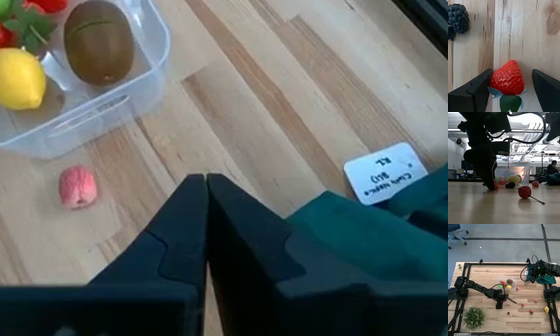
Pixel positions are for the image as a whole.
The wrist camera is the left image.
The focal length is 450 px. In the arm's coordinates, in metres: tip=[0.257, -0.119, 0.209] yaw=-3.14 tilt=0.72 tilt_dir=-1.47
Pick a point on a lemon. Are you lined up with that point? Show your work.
Lemon: at (17, 78)
Where the gripper would land if lowered vertically: (207, 252)
Error right in the image ~ -0.140 m
Error up in the image ~ 0.124 m
Image right, in the arm's axes = (cos(yaw), sin(yaw)) = (cos(-3.14), sin(-3.14)) = (-1.000, -0.002)
Image up, in the arm's axes = (-sin(yaw), cos(yaw)) = (0.002, -1.000)
Move = error right * image right + error up * image up = -0.140 * (-1.000, -0.002) + 0.124 * (0.002, -1.000) = (0.140, -0.124) m
Target = tip + move = (0.257, -0.119) + (0.140, -0.124) = (0.397, -0.243) m
Distance to move = sqrt(0.140**2 + (-0.124)**2) = 0.187 m
Lined up (within 0.02 m)? 0.187 >= 0.02, so no
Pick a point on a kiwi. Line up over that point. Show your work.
Kiwi: at (98, 42)
Where the gripper would land if lowered vertically: (207, 252)
Error right in the image ~ -0.077 m
Error up in the image ~ 0.148 m
Image right, in the arm's axes = (cos(yaw), sin(yaw)) = (cos(-3.14), sin(-3.14)) = (-1.000, -0.002)
Image up, in the arm's axes = (-sin(yaw), cos(yaw)) = (0.002, -1.000)
Move = error right * image right + error up * image up = -0.077 * (-1.000, -0.002) + 0.148 * (0.002, -1.000) = (0.077, -0.148) m
Target = tip + move = (0.257, -0.119) + (0.077, -0.148) = (0.334, -0.267) m
Distance to move = sqrt(0.077**2 + (-0.148)**2) = 0.167 m
Lined up before moving (within 0.02 m)? 0.167 >= 0.02, so no
